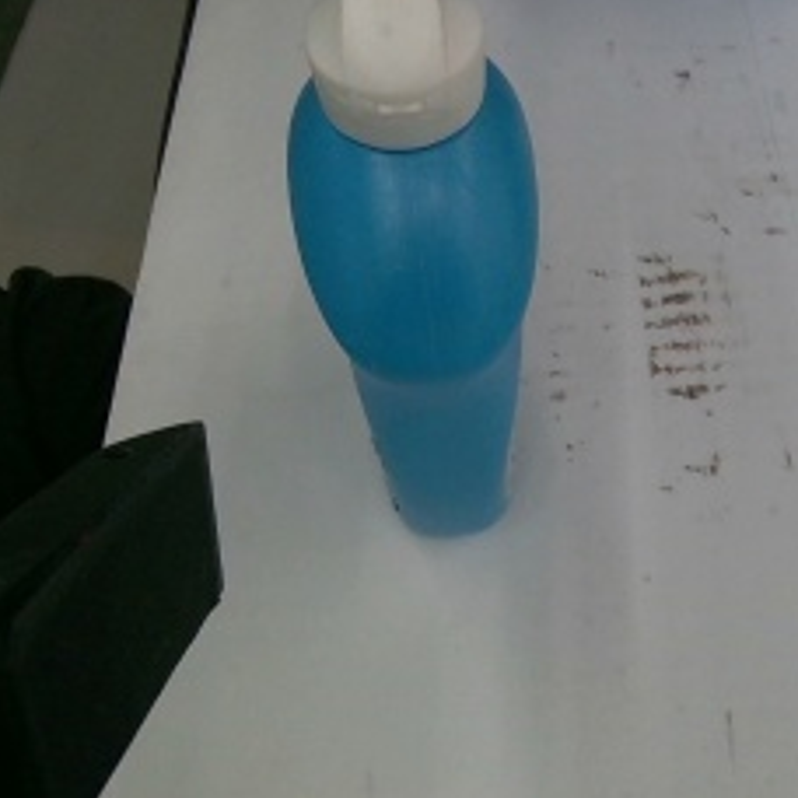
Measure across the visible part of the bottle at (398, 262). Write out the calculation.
True size ≈ 4.7 cm
Edges: (306, 262), (533, 262)
Size in pixels = 533 − 306 = 227 px
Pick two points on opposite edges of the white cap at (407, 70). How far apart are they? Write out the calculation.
True size ≈ 3.1 cm
Edges: (313, 70), (484, 70)
Size in pixels = 484 − 313 = 171 px
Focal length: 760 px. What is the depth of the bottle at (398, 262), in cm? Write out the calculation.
Depth = focal length × true size / size in pixels = 760 × 4.7 / 227 = 15.7 cm
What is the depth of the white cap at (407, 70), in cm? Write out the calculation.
Depth = focal length × true size / size in pixels = 760 × 3.1 / 171 = 13.8 cm
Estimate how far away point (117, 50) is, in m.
1.286
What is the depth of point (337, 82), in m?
0.134
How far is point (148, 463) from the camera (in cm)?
8.3
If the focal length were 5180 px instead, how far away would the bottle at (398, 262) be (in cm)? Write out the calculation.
Depth = focal length × true size / size in pixels = 5180 × 4.7 / 227 = 107.3 cm
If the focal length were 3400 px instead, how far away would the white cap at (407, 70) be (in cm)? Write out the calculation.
Depth = focal length × true size / size in pixels = 3400 × 3.1 / 171 = 61.6 cm
